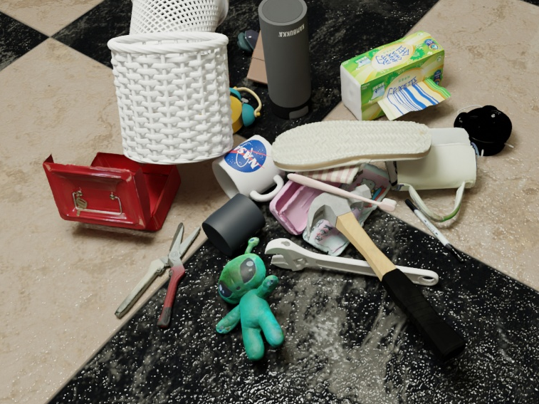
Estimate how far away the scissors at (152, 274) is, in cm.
104.5
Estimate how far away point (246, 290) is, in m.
0.949
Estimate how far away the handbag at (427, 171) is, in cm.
110.7
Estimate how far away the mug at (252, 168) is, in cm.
112.0
